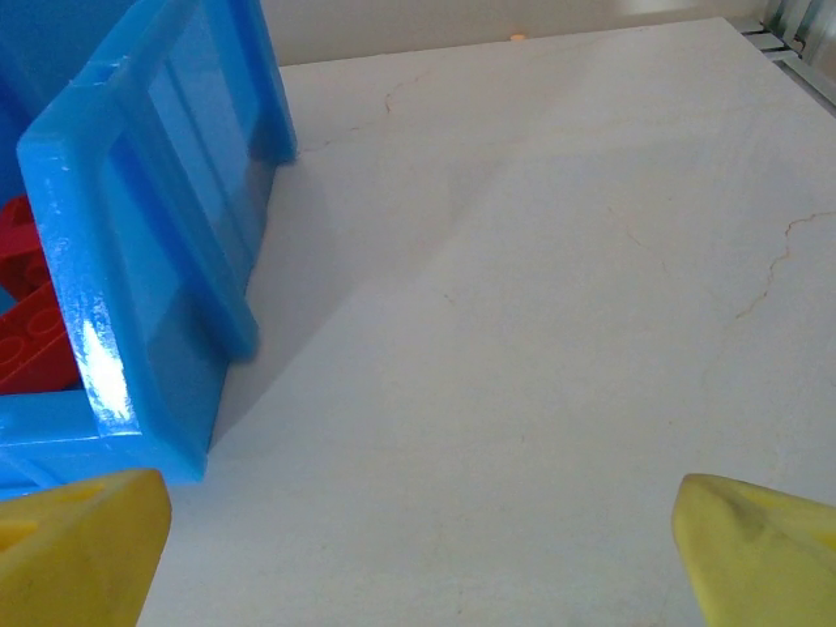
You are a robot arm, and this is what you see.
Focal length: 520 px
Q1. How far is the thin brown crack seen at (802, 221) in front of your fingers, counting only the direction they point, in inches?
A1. 6.0

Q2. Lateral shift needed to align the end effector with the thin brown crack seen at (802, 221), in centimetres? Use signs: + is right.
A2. +16.9

